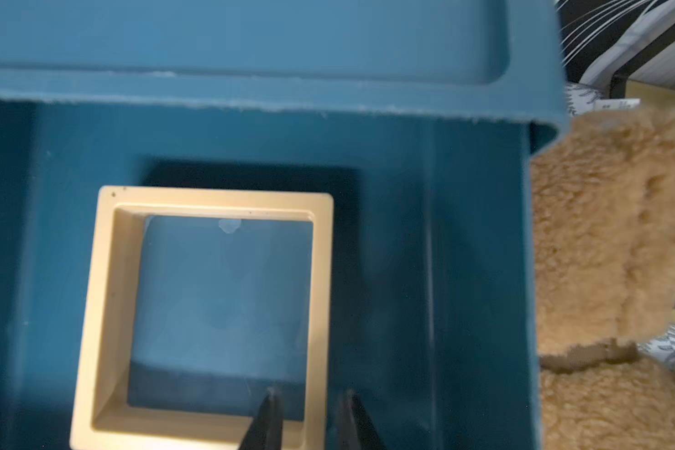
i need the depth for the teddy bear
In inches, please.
6.0

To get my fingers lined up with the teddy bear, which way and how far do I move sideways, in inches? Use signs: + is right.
6.6

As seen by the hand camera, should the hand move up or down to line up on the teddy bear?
down

